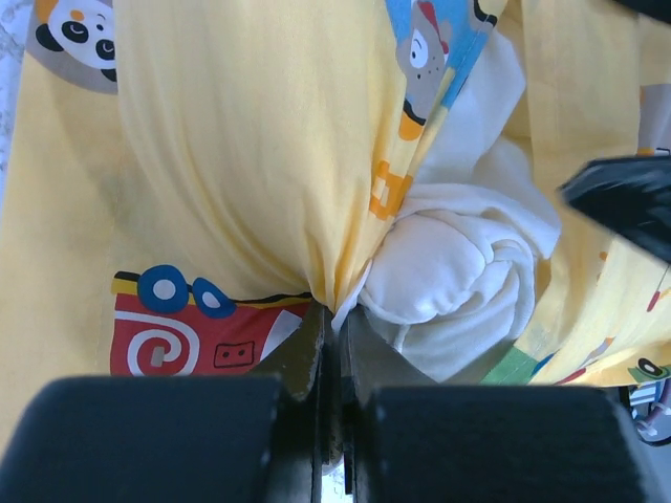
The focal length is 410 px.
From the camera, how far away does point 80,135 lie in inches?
5.83

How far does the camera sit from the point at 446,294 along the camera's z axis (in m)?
0.12

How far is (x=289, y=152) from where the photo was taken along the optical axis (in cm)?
10.6

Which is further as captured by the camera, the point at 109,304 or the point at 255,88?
the point at 109,304

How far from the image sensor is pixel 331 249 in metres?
0.11

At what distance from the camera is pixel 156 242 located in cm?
15.4

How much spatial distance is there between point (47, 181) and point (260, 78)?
9.5 centimetres

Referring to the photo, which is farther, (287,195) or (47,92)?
(47,92)

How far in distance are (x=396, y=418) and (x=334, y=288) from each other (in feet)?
0.28

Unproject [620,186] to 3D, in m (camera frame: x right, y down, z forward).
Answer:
(0.057, -0.014, 0.083)

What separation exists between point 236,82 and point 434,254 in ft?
0.23

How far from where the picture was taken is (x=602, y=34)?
14.7cm

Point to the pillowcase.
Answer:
(241, 157)

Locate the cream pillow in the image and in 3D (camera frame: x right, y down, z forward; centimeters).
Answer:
(451,274), at (3.1, 0.6, 11.5)

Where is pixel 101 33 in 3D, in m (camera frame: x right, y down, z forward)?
(-0.087, -0.080, 0.148)

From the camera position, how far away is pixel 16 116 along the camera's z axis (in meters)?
0.14

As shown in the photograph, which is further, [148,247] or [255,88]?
[148,247]

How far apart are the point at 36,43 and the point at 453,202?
0.501 feet

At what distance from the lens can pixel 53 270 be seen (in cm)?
14.4
